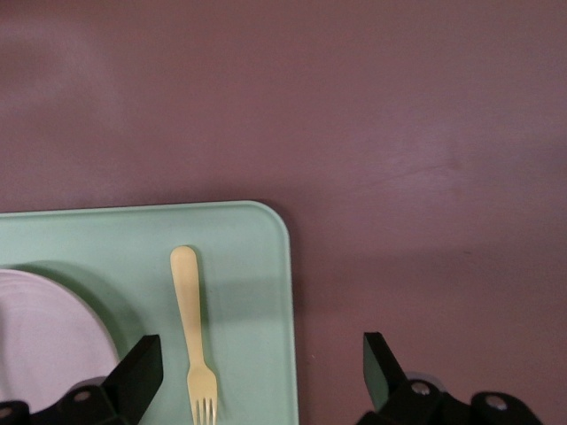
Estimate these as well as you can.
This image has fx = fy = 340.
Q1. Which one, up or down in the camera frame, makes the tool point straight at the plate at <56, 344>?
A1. Down

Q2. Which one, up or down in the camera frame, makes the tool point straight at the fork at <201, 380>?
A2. Down

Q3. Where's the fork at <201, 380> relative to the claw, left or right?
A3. Left

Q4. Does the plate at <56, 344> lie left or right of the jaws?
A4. Left

